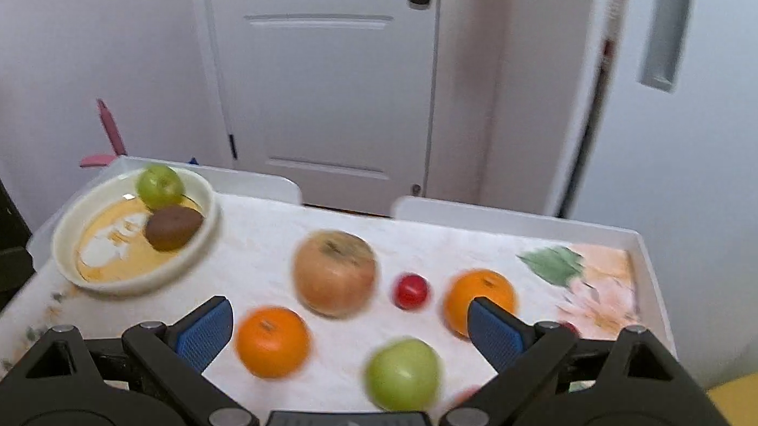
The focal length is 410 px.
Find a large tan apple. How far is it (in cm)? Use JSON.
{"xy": [334, 273], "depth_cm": 30.6}
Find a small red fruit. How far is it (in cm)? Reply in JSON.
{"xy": [411, 290], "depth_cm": 33.4}
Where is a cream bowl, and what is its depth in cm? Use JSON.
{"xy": [66, 253], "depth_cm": 37.3}
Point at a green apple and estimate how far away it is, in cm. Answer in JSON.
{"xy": [159, 185], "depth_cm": 42.6}
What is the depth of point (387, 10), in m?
1.08
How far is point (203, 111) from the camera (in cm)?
140.8
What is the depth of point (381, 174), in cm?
145.8
